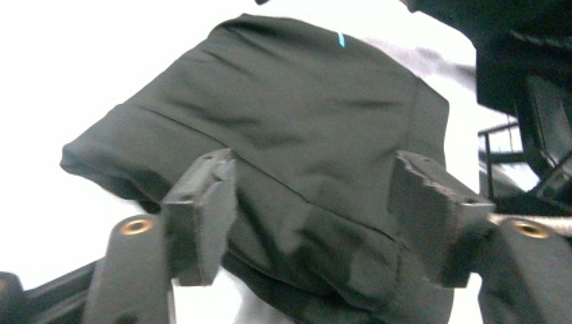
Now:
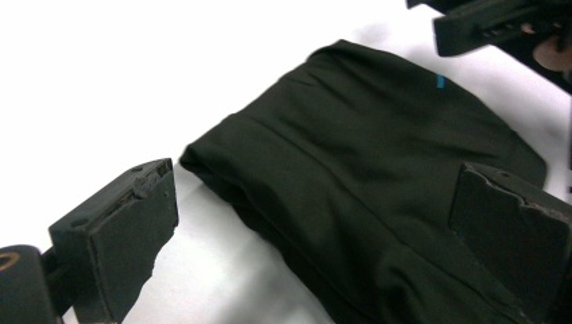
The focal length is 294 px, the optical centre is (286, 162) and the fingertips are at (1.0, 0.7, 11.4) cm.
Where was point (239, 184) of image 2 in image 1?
[125, 176]
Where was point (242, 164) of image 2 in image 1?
[125, 155]
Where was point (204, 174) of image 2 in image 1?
[90, 175]
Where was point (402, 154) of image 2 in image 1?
[308, 116]
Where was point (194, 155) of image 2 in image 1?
[73, 156]
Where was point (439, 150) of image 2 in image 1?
[346, 106]
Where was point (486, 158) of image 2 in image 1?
[392, 106]
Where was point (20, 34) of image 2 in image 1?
out of view
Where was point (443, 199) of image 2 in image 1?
[355, 151]
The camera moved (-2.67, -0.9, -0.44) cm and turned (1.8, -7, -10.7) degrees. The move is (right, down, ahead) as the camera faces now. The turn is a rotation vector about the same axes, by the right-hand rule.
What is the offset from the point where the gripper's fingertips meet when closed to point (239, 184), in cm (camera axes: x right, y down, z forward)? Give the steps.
In image 1: (125, 176)
Lens distortion: small
Corrected for the turn = (125, 176) rotated by (-1.8, 7, 10.7) degrees = (168, 159)
Disparity in x = 168 − 239 = -71 px
Pixels from centre = 168 − 286 = -118 px
Depth = (focal length × move right − pixels from centre × move ahead) / disparity = (294 × (-2.67) − (-118) × (-0.44)) / (-71) = (-784.98 − 51.92) / (-71) = -836.9 / (-71) = 11.8 cm
Right of the camera = (x − centre x) × depth / focal length = (239 − 286) × 11.8 / 294 = -1.9 cm
Down from the camera = (y − centre y) × depth / focal length = (184 − 162) × 11.8 / 294 = 0.9 cm
From the fingertips = (right, down, depth) − fingertips = (-1.9, 0.9, 11.8) − (1.0, 0.7, 11.4) = (-2.9, 0.2, 0.4) cm
Would closing now pinch that exact spot? maybe
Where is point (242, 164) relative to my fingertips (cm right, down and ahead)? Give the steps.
In image 1: (125, 155)
Lens distortion: small
Corrected for the turn = (125, 155) rotated by (-1.8, 7, 10.7) degrees = (172, 139)
Disparity in x = 172 − 242 = -70 px
Pixels from centre = 172 − 286 = -114 px
Depth = (focal length × move right − pixels from centre × move ahead) / disparity = (294 × (-2.67) − (-114) × (-0.44)) / (-70) = (-784.98 − 50.16) / (-70) = -835.14 / (-70) = 11.9 cm
Right of the camera = (x − centre x) × depth / focal length = (242 − 286) × 11.9 / 294 = -1.8 cm
Down from the camera = (y − centre y) × depth / focal length = (164 − 162) × 11.9 / 294 = 0.1 cm
From the fingertips = (right, down, depth) − fingertips = (-1.8, 0.1, 11.9) − (1.0, 0.7, 11.4) = (-2.8, -0.6, 0.5) cm
Would closing now pinch that exact spot? maybe
